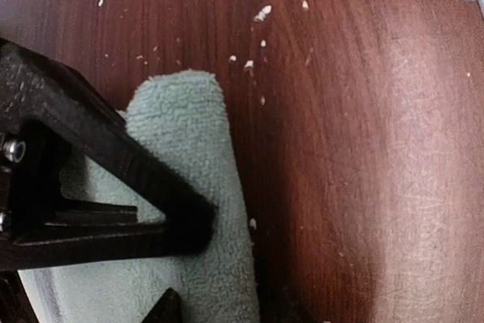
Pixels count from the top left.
The left-right offset of the green towel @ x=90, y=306 with respect to the end effector is 7.4 centimeters to the left.
Along the tool axis, the green towel sits beyond the tool tip by 1.4 centimeters.
